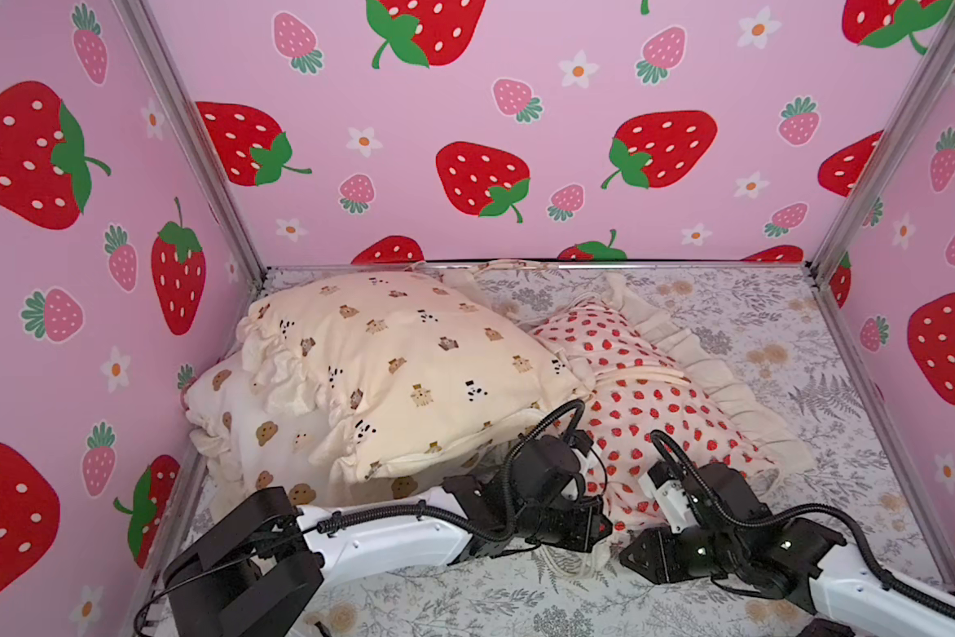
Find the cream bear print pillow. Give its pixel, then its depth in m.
(393, 374), 0.795 m
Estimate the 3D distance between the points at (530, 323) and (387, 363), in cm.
39.8
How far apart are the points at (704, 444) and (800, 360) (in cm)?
32.3
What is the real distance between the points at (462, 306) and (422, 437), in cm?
26.4
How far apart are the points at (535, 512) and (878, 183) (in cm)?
88.5
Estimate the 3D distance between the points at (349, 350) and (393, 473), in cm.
19.7
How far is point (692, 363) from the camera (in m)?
1.077
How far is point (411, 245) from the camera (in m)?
1.245
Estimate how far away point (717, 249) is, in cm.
128.0
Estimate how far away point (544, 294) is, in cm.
120.2
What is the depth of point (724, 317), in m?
1.165
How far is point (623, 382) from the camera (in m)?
0.952
